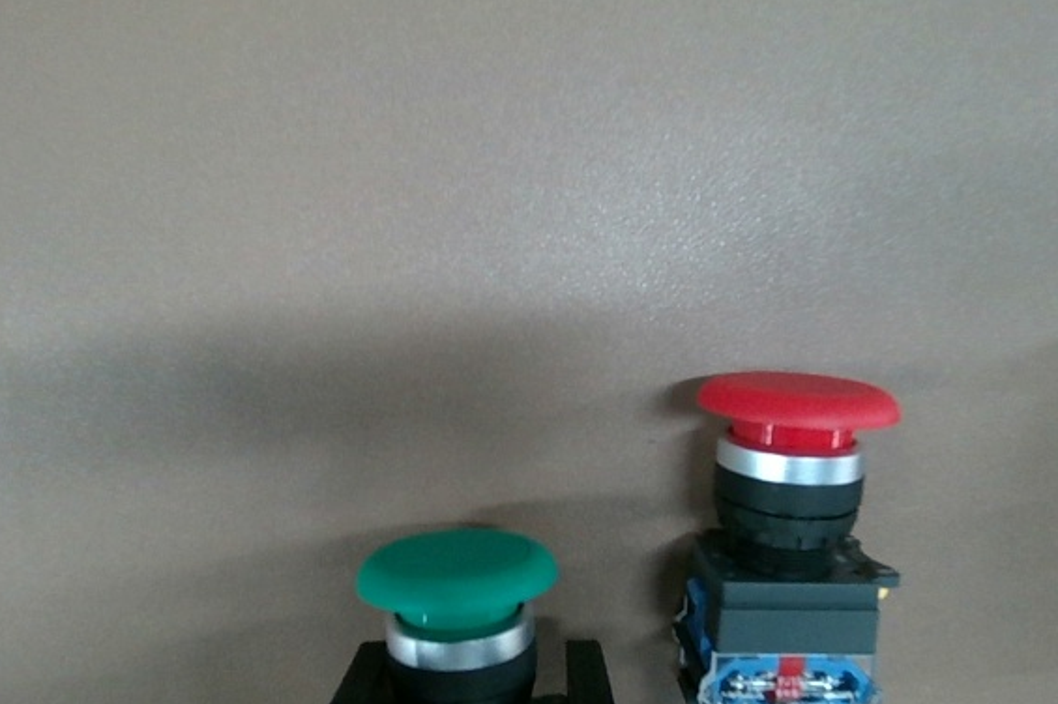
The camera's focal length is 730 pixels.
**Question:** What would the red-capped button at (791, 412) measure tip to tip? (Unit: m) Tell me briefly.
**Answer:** The longest side of the red-capped button at (791, 412) is approximately 0.034 metres.

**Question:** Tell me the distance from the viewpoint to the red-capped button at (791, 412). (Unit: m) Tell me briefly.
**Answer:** Measured from the camera, the red-capped button at (791, 412) is 0.135 metres away.

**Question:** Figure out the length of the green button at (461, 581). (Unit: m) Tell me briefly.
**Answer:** The length of the green button at (461, 581) is about 0.037 metres.

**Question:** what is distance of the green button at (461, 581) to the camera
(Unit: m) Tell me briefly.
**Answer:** The green button at (461, 581) is at a depth of 0.132 metres.

